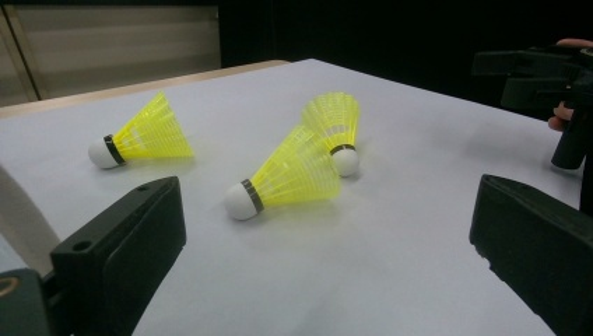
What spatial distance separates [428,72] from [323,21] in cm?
47.4

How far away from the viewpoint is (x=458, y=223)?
24.4cm

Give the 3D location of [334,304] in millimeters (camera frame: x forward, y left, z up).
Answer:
(174, -22, -78)

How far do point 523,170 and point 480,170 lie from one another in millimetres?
52

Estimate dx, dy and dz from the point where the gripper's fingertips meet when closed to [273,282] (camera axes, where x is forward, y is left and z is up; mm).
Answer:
(70, 24, -61)

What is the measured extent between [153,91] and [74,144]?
0.160 m

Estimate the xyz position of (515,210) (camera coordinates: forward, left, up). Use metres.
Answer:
(0.073, -0.053, -0.010)

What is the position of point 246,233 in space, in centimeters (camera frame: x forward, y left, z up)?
(21.7, 3.6, -4.6)

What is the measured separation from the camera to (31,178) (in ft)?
0.811

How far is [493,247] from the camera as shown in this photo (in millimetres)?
80

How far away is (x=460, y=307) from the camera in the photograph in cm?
18.0

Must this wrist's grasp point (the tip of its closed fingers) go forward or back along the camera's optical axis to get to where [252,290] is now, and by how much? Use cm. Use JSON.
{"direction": "forward", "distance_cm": 6.4}

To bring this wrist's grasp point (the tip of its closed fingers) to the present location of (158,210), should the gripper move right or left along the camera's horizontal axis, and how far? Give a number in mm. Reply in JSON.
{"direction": "left", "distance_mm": 43}

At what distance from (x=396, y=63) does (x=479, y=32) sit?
9.46 inches

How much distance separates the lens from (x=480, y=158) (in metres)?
0.340

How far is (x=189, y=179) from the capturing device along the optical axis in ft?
0.864

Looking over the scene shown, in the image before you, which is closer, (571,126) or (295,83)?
(571,126)

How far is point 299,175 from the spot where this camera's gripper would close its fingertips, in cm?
10.8

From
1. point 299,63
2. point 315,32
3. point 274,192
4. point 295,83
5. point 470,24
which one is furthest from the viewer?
point 315,32

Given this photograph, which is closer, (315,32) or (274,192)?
(274,192)

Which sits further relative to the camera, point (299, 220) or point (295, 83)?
point (295, 83)

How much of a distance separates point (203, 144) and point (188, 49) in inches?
55.76

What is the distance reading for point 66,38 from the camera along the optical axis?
115.8cm

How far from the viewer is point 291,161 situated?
220 mm

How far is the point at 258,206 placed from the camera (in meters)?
0.216

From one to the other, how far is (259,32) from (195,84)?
105.5cm

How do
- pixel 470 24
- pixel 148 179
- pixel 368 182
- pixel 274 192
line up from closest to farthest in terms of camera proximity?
pixel 274 192, pixel 148 179, pixel 368 182, pixel 470 24
